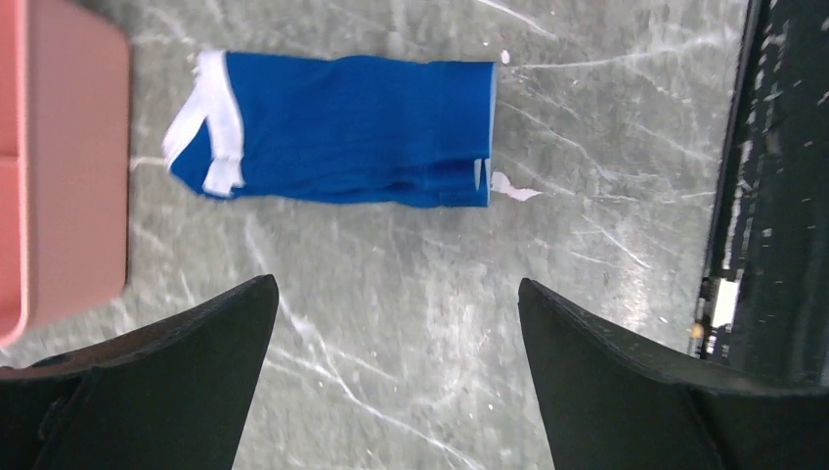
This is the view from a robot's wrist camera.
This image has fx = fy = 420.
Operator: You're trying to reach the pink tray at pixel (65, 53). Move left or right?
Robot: left
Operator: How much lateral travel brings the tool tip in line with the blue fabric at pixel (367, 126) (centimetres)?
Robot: left 2.5 cm
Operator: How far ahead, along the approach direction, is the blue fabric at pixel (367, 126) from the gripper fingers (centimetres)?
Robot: 14.1 cm
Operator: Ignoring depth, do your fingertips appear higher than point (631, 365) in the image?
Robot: yes
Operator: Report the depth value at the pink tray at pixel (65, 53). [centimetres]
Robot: 27.1 cm
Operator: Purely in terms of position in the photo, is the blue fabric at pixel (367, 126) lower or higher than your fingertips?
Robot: higher
